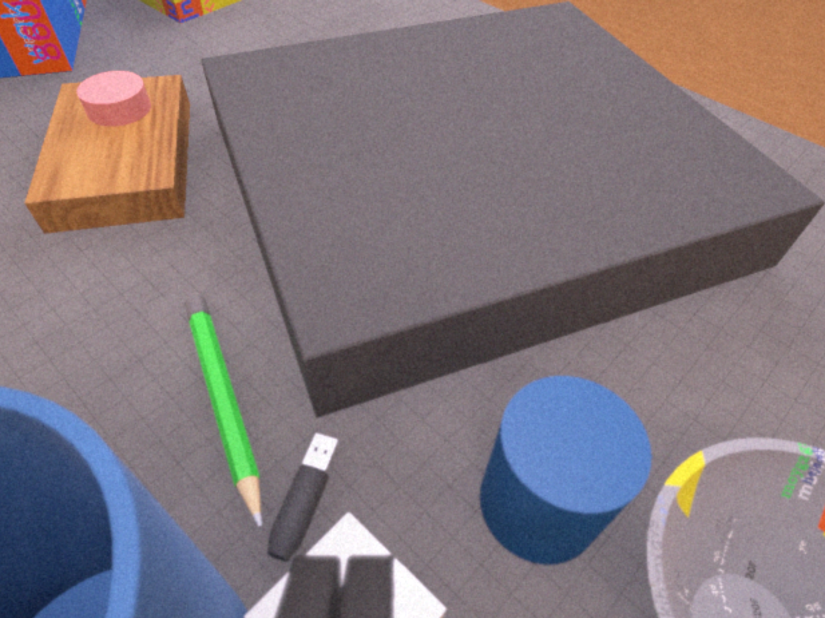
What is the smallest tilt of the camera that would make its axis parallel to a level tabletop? 51 degrees
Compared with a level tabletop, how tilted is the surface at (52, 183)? 0 degrees
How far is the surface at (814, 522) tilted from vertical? 31 degrees
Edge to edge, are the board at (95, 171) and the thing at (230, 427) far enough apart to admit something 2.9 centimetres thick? yes
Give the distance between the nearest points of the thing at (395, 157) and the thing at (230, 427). 2.5 centimetres
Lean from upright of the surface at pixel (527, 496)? 1 degree
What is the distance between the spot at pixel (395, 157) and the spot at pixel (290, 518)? 15.2 centimetres
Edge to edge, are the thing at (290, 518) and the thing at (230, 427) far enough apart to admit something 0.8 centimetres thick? no
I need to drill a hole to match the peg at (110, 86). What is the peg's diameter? 3.2 centimetres
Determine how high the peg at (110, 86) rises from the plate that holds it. 1.3 centimetres
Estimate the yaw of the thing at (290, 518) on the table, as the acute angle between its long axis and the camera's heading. 15 degrees
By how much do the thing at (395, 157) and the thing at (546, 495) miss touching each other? 3.7 centimetres
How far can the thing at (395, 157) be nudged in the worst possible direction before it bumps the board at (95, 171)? 1.6 centimetres
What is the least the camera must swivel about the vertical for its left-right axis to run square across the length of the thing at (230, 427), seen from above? 27 degrees
